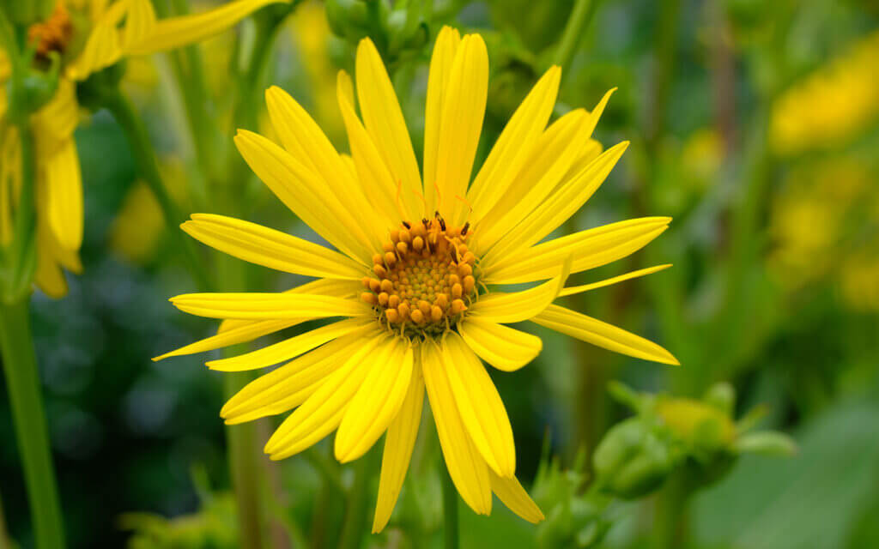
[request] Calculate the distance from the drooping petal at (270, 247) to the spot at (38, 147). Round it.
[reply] 2 inches
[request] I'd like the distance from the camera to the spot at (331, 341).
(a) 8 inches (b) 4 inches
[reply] (a)
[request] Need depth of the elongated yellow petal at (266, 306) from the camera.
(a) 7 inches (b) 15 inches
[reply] (a)
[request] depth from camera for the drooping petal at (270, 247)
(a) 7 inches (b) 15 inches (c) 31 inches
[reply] (a)
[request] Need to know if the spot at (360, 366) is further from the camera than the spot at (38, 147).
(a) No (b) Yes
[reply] (a)
